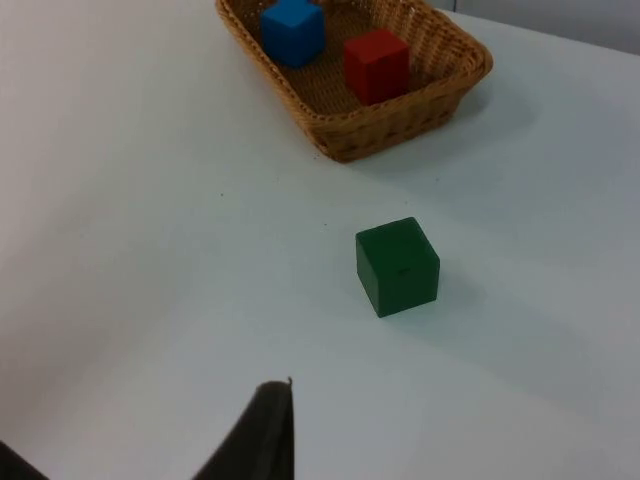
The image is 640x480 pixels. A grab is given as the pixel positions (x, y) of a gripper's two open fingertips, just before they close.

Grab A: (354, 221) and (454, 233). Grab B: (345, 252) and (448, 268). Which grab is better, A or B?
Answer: B

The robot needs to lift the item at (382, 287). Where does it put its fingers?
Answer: [[348, 265], [446, 276]]

